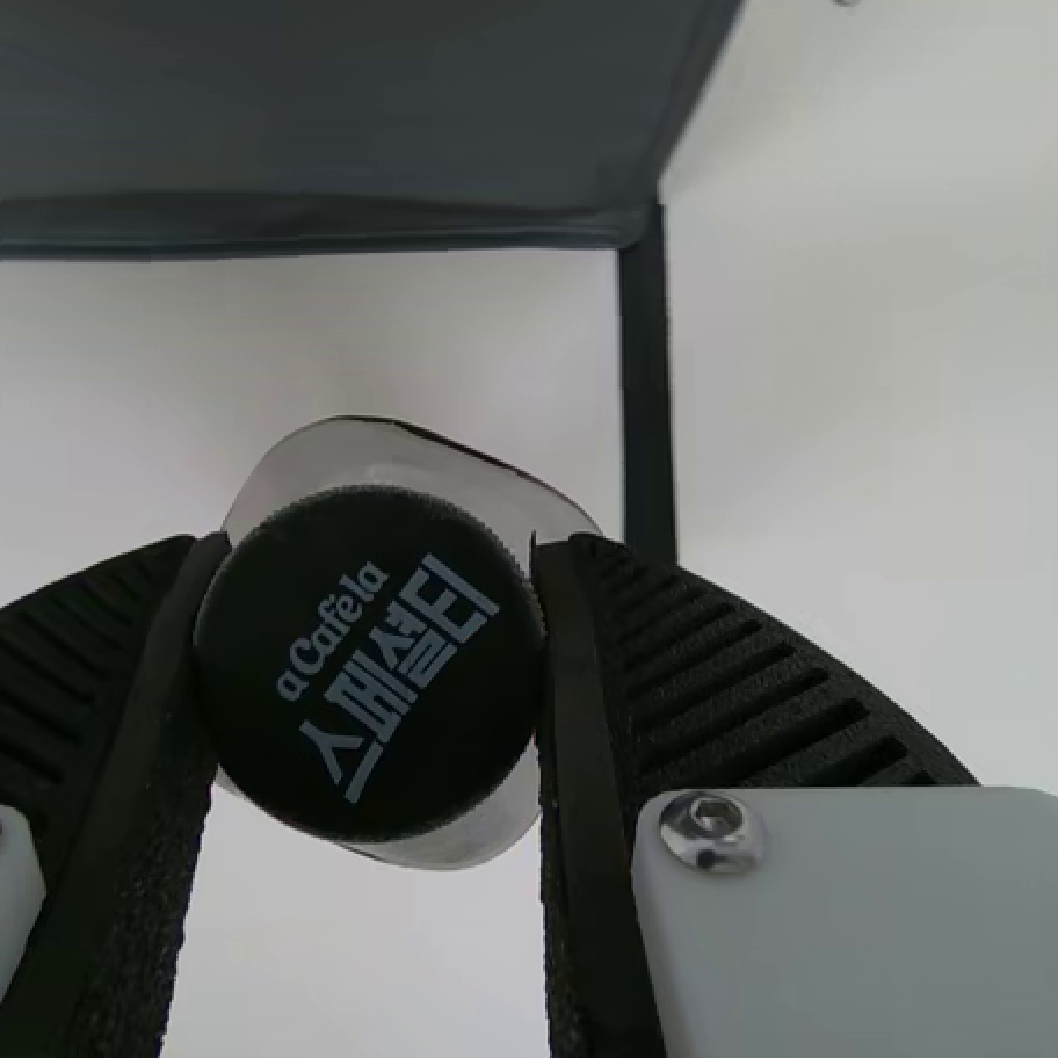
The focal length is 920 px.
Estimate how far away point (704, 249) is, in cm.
34.3
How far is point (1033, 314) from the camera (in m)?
0.340
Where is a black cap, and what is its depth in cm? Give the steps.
Pixel: (367, 629)
Endpoints: (367, 488), (367, 841)
Apparent size = 841 − 488 = 353 px
True size ≈ 3.6 cm
Distance from the camera = focal length × true size / apparent size = 920 × 3.6 / 353 = 9.4 cm
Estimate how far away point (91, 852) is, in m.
0.068
